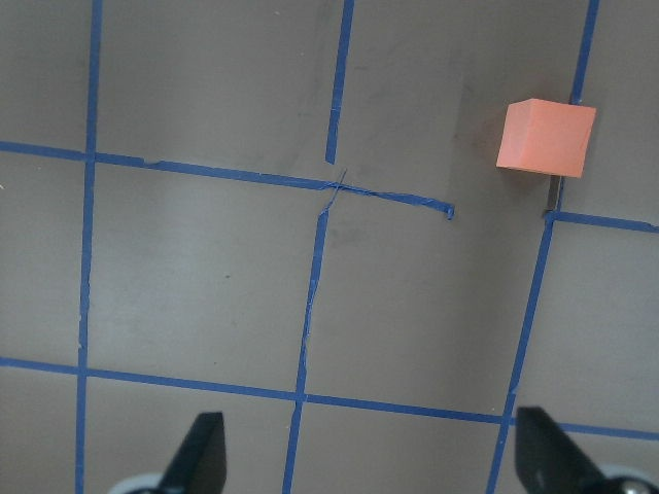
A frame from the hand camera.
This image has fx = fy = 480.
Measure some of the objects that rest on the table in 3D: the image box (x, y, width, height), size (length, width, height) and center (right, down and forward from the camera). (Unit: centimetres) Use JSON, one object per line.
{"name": "orange cube", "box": [496, 99, 100, 79], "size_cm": [6.4, 6.2, 5.8], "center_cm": [20.1, -10.3, 45.6]}

